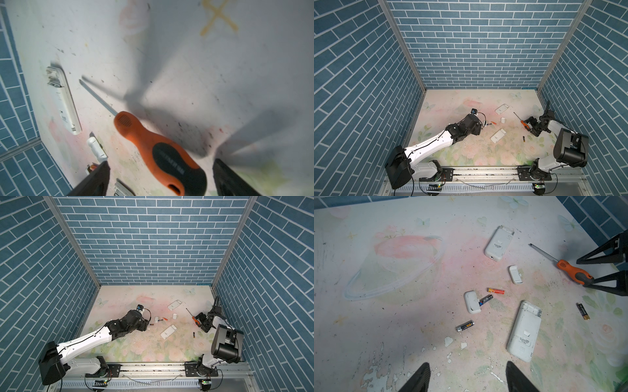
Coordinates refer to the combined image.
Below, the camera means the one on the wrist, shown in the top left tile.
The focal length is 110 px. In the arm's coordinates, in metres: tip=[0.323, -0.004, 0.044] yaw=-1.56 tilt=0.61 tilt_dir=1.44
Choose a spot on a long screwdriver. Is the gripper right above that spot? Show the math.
Long screwdriver: at (152, 148)
Where the gripper would land: (158, 166)
Gap right in the picture ≈ -0.008 m
Gap up in the picture ≈ 0.013 m
Picture right, in the arm's axes = (cos(yaw), sin(yaw)) = (cos(-1.56), sin(-1.56)) = (0.011, -1.000)
Picture up, in the arm's axes = (-sin(yaw), cos(yaw)) = (1.000, 0.011)
Move = gap right · picture right + gap up · picture up = -0.008 · (0.011, -1.000) + 0.013 · (1.000, 0.011) = (0.013, 0.008) m
Target = tip + move = (0.323, -0.004) + (0.013, 0.008) = (0.336, 0.004) m
Distance to move = √(0.013² + 0.008²) = 0.015 m
Lined up (within 0.02 m)? 0.015 < 0.02, so yes
